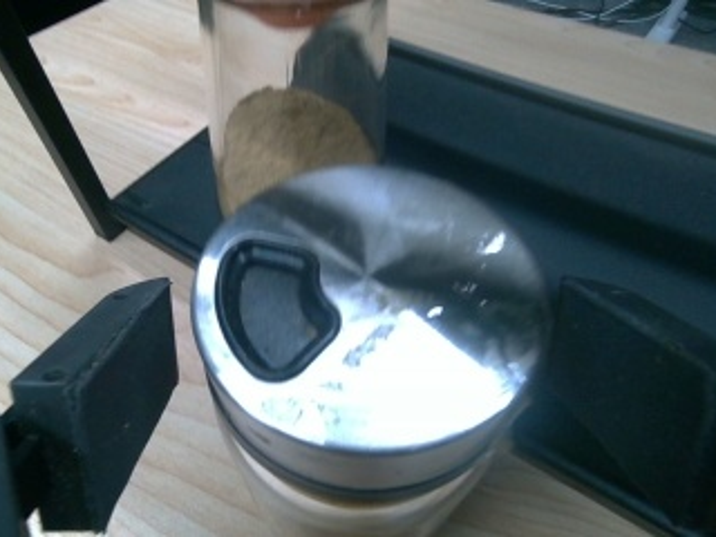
Q1. Does the shaker jar at (368, 359) appear closer to the camera than point (708, 77) in this picture? Return a boolean.
A1. true

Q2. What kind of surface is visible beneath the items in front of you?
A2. A light wood-grain surface

Q3. Which of the two, point (609, 191) or point (556, 446), is further from the camera?
A3. point (609, 191)

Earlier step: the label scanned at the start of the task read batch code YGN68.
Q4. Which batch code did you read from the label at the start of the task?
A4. The batch code I read was YGN68.

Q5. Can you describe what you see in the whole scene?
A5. A clear container with a shiny metal lid is between my two dark gripper fingers, and the lid has a black-rimmed opening. Behind it, another clear container holds a brownish powder and stands on a black rack or tray. Pale wood-grain surface shows around them, with some cables in the far background.

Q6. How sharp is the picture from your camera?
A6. The picture is somewhat soft and grainy, without crisp fine detail.

